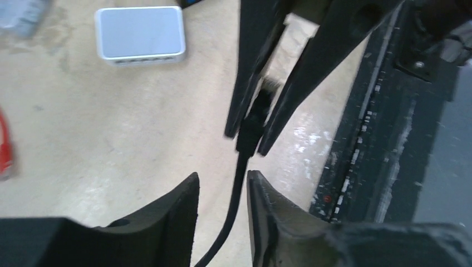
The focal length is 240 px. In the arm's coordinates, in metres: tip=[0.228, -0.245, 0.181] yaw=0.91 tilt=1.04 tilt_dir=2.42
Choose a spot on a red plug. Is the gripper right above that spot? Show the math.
Red plug: at (5, 146)
Where the gripper would land: (219, 178)
Gap right in the picture ~ -0.249 m
Gap up in the picture ~ 0.035 m
Picture right, in the arm's axes = (cos(yaw), sin(yaw)) = (cos(0.91), sin(0.91)) = (0.614, 0.790)
Picture up, in the arm's axes = (-sin(yaw), cos(yaw)) = (-0.790, 0.614)
Move = gap right * picture right + gap up * picture up = -0.249 * (0.614, 0.790) + 0.035 * (-0.790, 0.614) = (-0.181, -0.175) m
New position = tip + move = (0.228, -0.245) + (-0.181, -0.175) = (0.047, -0.420) m
Distance to move = sqrt((-0.181)**2 + (-0.175)**2) = 0.252 m
Lined up (within 0.02 m)? 0.252 >= 0.02, so no
